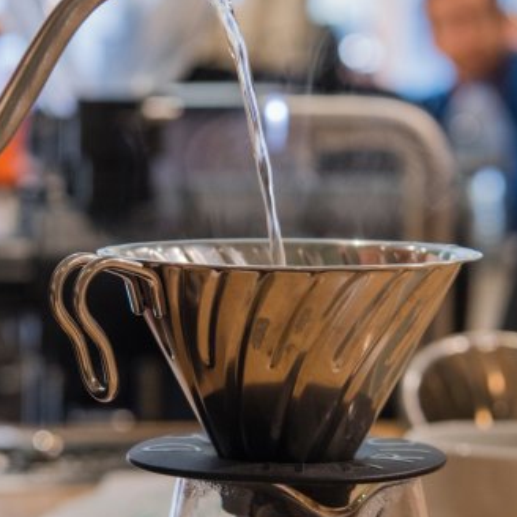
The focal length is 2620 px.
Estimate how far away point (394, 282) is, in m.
0.799
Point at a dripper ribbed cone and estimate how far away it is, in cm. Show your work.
Position in the image: (273, 334)
Edges: (62, 325), (418, 338)
Span in the image = √((418 − 62)² + (338 − 325)²) = 356 px
Physical span ≈ 11.0 cm
Distance from the camera = focal length × physical span / span in the image = 2620 × 11.0 / 356 = 81.0 cm
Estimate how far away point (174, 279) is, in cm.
80.5
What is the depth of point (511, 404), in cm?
127.8
